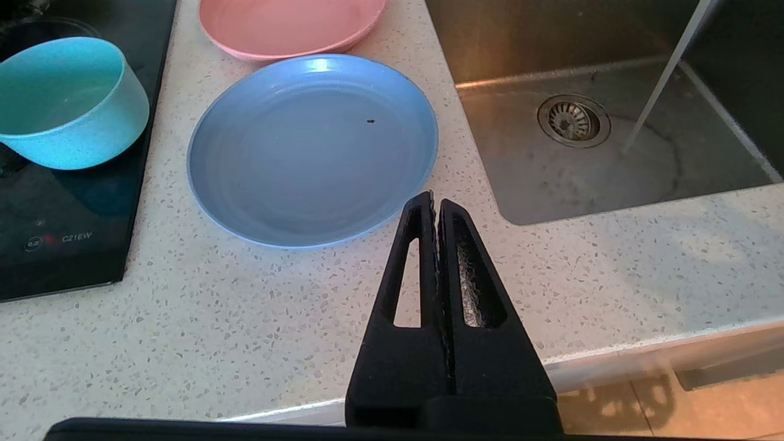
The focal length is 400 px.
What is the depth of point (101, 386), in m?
0.26
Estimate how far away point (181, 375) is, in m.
0.26
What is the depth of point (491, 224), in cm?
30.9
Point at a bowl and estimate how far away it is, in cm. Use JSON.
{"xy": [68, 101], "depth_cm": 36.0}
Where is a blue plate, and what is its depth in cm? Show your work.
Pixel: (312, 147)
Edges: (187, 168), (438, 135)
Apparent size = √((438 - 187)² + (168 - 135)²) = 253 px
Real size ≈ 20.0 cm
Depth = focal length · real size / apparent size = 400 · 20.0 / 253 = 31.6 cm
